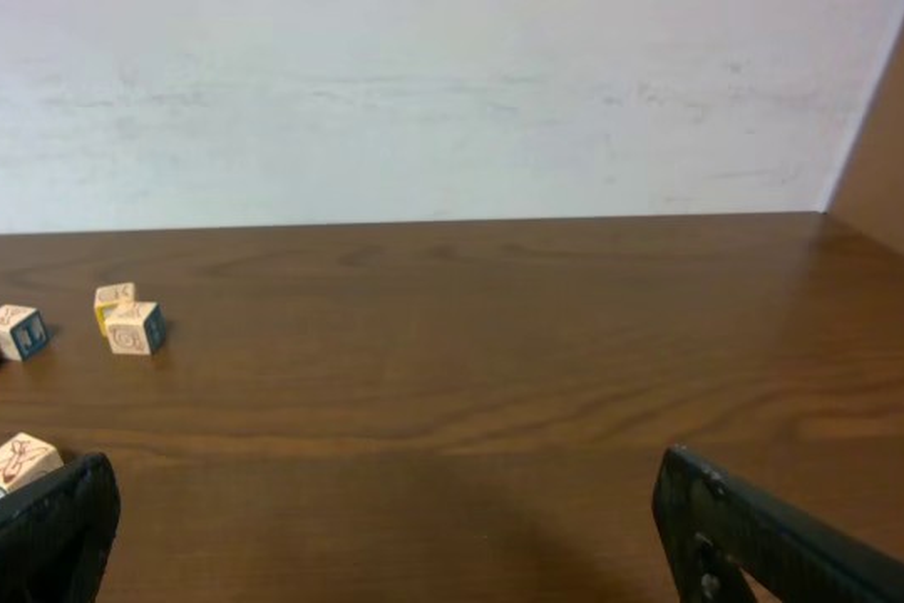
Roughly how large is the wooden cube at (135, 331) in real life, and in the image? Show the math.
True span ≈ 3.8 cm
Edge pixels: (135, 302), (135, 354)
Span in pixels = 354 - 302 = 52 px
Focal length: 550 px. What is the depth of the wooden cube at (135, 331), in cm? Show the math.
Distance from the camera = focal length * true span / span in pixels = 550 * 3.8 / 52 = 40.2 cm
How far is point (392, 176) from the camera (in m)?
0.58
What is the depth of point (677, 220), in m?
0.60
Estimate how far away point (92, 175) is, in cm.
56.5
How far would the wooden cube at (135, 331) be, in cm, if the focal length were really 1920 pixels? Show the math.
Distance from the camera = focal length * true span / span in pixels = 1920 * 3.8 / 52 = 140.3 cm
